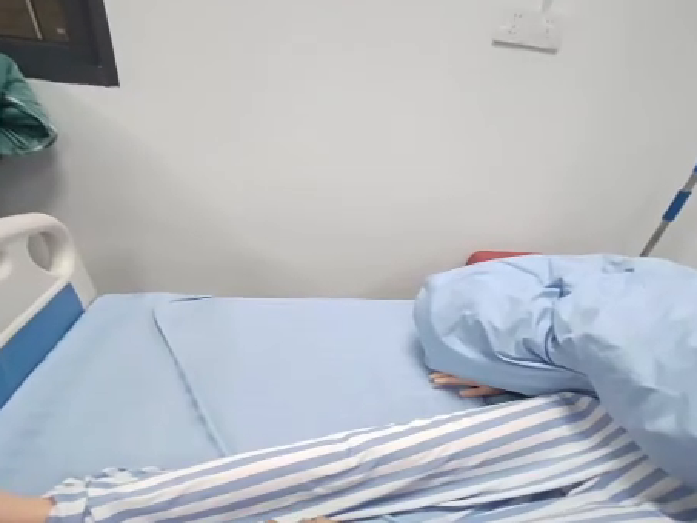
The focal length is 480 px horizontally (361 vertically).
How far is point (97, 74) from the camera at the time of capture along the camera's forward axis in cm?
131.3

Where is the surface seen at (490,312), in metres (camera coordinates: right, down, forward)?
(0.216, 0.105, 0.707)

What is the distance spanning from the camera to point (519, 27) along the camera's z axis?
4.377 feet

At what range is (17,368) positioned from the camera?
2.436ft

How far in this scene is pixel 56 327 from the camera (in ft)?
2.913

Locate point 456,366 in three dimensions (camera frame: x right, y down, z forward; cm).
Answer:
(18.8, 24.3, 78.8)

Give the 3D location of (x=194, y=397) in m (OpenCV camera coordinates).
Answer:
(-0.244, 0.287, 0.728)

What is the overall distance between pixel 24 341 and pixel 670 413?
0.912 metres

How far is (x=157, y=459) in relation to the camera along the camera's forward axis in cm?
57.8

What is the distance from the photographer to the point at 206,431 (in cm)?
64.8

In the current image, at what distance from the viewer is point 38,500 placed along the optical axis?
44.0 centimetres

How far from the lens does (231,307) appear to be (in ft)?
3.474

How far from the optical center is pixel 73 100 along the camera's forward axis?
1.335m
